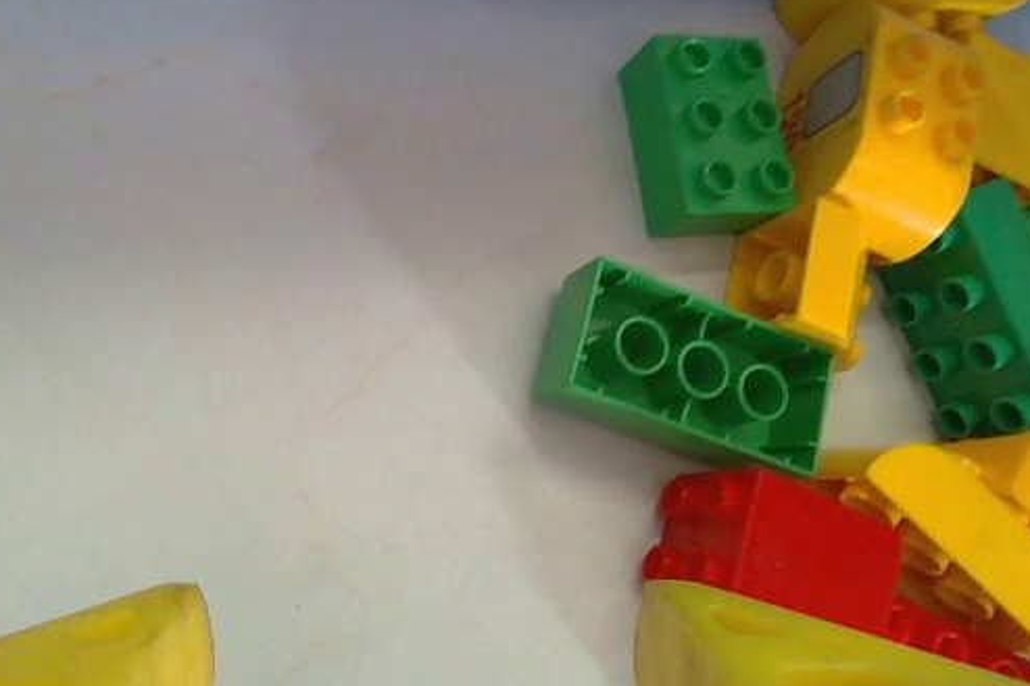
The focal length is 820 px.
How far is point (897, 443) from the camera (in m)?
0.220
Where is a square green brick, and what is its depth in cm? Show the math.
Location: (707, 134)
Opposite edges: (633, 146), (778, 119)
Span in the image = √((778 - 633)² + (146 - 119)²) = 147 px
True span ≈ 3.6 cm
Distance from the camera = focal length · true span / span in the image = 820 · 3.6 / 147 = 20.1 cm
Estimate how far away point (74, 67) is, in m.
0.186
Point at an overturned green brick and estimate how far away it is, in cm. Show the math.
Location: (684, 363)
Opposite edges: (550, 321), (825, 418)
Span in the image = √((825 - 550)² + (418 - 321)²) = 292 px
True span ≈ 6.7 cm
Distance from the camera = focal length · true span / span in the image = 820 · 6.7 / 292 = 18.8 cm
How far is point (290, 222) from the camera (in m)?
0.191
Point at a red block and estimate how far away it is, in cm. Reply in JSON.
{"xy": [776, 541], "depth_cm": 16.9}
